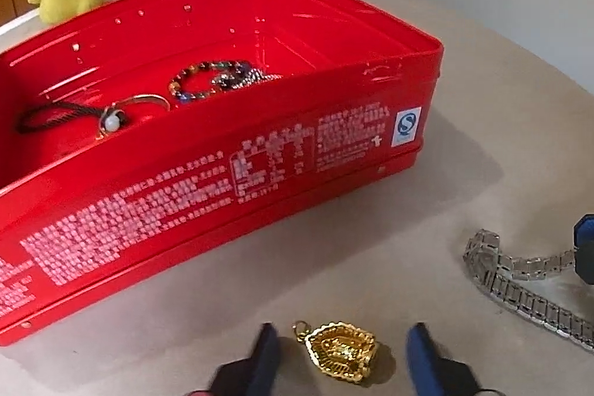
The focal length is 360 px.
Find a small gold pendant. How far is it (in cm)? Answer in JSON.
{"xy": [341, 349], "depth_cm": 11.8}
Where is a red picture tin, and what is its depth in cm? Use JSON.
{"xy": [172, 188], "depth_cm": 11.1}
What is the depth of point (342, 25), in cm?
19.8
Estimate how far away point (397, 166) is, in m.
0.179
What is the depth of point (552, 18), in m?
0.727
